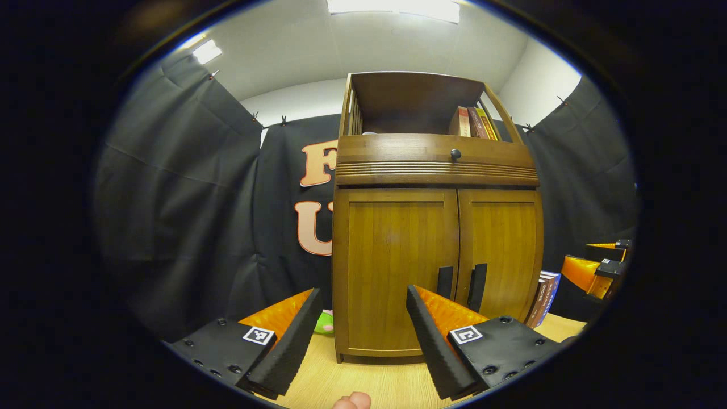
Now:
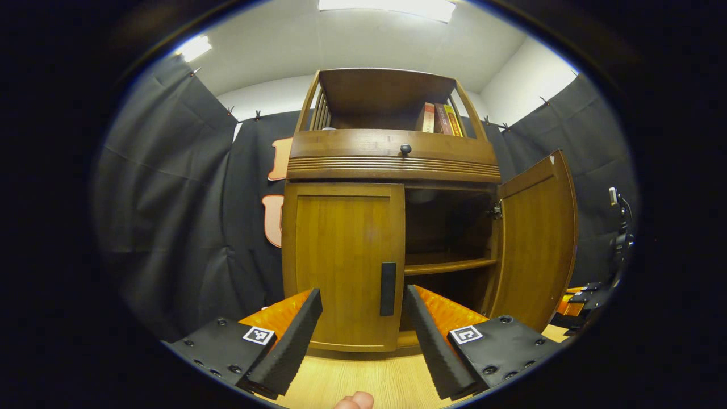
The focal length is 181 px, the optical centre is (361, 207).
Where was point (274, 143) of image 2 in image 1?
[304, 148]
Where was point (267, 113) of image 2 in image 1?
[293, 119]
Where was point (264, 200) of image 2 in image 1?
[297, 206]
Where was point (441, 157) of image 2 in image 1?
[486, 162]
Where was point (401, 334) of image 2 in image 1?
hidden
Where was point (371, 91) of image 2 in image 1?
[403, 95]
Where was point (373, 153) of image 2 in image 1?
[423, 158]
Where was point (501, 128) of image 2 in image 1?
[525, 129]
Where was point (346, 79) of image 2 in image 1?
[379, 83]
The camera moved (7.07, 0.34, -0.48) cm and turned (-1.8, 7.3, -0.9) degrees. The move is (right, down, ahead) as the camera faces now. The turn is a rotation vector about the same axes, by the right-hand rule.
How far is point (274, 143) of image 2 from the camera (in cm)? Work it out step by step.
Same point in image 1: (304, 148)
Lens distortion: too large to triangulate
Depth ~ 98.1 cm
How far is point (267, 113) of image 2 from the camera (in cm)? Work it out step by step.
Same point in image 1: (293, 119)
Lens distortion: too large to triangulate
Depth ~ 108.5 cm
